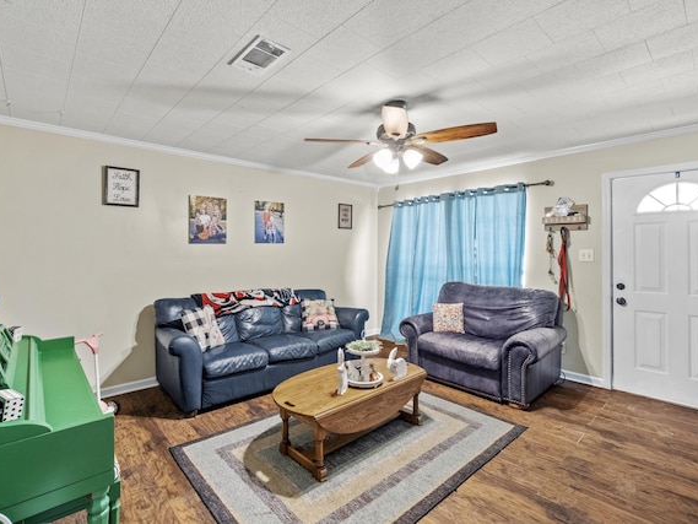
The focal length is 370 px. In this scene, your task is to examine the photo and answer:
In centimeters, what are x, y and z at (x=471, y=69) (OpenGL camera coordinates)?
(71, 112, -218)

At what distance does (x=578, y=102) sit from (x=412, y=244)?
281 centimetres

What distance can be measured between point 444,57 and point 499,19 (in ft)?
1.17

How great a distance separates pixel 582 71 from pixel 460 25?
0.99m

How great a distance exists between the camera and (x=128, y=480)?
2155mm

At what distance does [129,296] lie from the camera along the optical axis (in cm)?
352

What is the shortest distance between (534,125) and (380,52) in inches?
71.8

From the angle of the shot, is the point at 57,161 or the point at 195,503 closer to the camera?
the point at 195,503

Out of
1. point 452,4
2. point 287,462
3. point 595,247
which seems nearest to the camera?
point 452,4

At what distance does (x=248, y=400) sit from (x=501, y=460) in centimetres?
212

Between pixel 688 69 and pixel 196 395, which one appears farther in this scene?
pixel 196 395

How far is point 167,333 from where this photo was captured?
10.8 ft

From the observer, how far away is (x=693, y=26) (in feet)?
5.89

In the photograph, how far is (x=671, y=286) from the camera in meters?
3.38

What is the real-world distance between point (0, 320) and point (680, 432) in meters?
5.30

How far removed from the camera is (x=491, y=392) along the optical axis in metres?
3.35

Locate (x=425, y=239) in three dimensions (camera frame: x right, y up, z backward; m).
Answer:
(1.03, 0.30, -5.07)

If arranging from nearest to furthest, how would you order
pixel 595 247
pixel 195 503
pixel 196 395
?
pixel 195 503 < pixel 196 395 < pixel 595 247

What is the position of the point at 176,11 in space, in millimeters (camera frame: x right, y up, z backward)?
(-771, 1113, -1633)

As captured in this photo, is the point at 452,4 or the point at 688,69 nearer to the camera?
the point at 452,4

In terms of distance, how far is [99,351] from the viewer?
11.1ft

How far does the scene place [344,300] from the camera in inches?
213

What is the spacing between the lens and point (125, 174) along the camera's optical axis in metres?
3.46
